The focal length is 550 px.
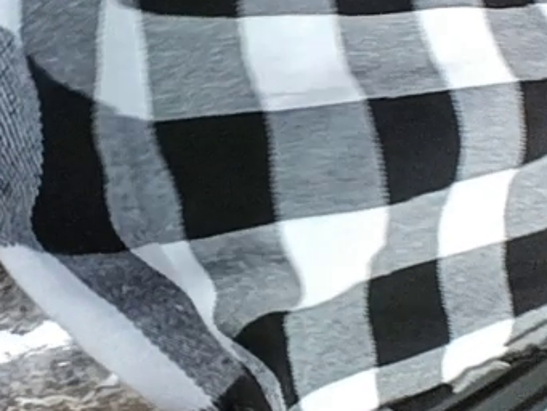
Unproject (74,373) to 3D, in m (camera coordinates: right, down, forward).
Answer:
(-0.072, 0.064, 0.190)

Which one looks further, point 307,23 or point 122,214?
point 307,23

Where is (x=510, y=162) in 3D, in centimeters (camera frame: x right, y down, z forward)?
(10.8, -1.7, 23.4)

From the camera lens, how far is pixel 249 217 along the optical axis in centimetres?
18.7

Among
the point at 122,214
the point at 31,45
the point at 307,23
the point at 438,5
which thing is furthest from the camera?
the point at 438,5

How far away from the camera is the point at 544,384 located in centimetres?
30.1

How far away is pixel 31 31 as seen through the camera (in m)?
0.147

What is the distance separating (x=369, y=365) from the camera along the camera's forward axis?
22.0 cm

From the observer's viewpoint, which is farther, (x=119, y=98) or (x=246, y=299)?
(x=246, y=299)

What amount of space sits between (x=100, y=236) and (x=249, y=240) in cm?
5.1

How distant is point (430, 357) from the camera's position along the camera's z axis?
0.234 metres

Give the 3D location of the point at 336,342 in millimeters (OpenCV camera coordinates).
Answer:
(25, 54, 211)

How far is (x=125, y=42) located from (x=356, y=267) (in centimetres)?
11.7

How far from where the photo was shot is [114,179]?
0.167 meters

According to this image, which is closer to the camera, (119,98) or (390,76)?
(119,98)

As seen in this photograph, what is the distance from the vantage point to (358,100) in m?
0.200

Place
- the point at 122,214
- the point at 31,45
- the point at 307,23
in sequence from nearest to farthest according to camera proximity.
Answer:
the point at 31,45 < the point at 122,214 < the point at 307,23

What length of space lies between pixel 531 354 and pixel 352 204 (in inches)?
6.49

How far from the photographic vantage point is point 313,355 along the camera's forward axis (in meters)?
0.207

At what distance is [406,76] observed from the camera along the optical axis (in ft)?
0.685

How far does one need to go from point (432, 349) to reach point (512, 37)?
145 mm

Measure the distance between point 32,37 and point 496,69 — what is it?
0.188 meters

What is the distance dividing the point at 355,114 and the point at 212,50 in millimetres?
58
